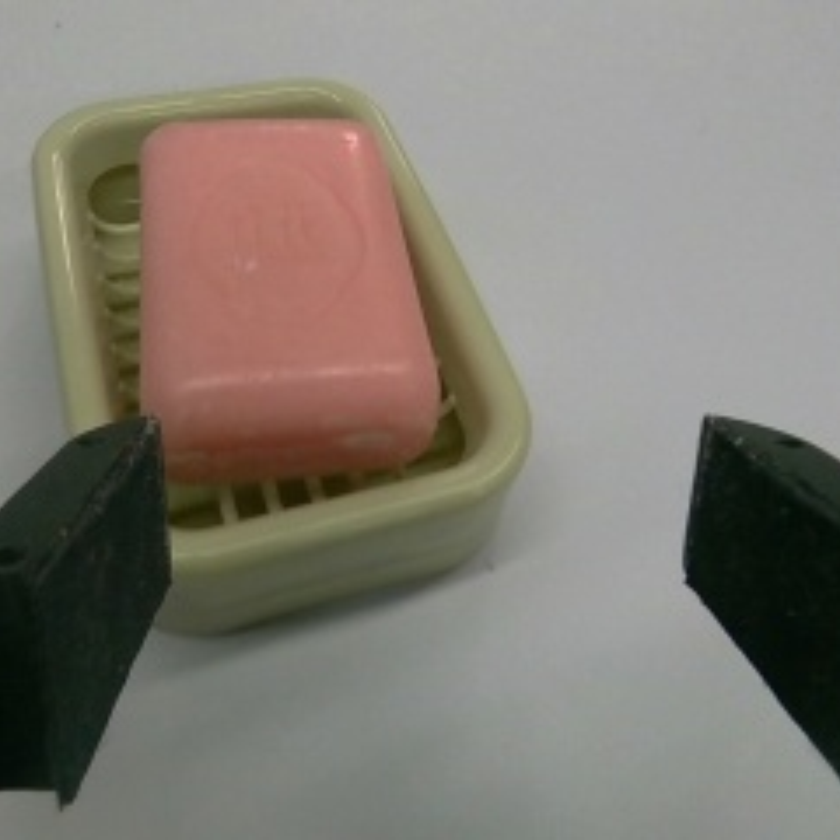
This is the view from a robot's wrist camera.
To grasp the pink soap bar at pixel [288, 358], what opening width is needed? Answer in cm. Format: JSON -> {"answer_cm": 5}
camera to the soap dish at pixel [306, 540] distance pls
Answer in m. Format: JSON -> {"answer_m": 0.13}
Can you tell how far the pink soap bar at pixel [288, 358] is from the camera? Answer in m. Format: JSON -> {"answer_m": 0.14}
